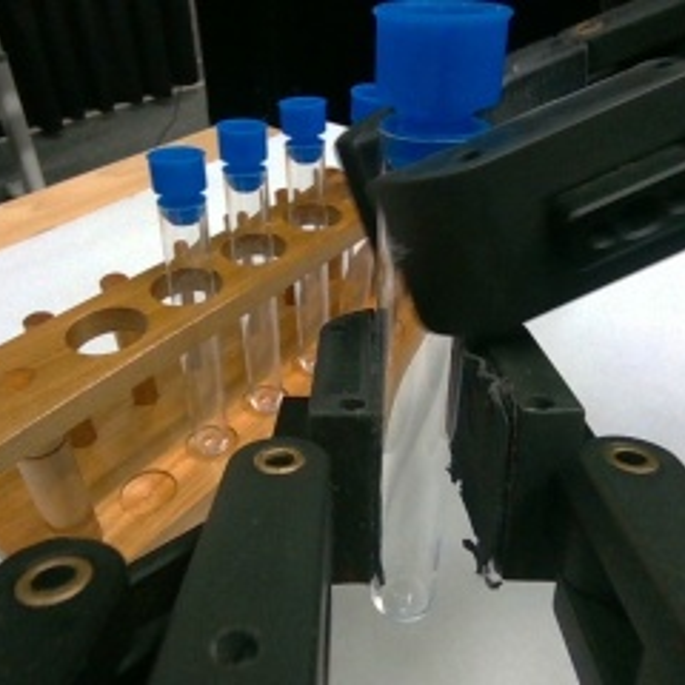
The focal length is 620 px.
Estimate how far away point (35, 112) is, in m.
2.055
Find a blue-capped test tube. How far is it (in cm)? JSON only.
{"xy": [184, 286], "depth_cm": 19.7}
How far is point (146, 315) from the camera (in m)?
0.183
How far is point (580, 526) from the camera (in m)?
0.070
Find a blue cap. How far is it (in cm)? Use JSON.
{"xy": [440, 38], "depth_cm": 5.9}
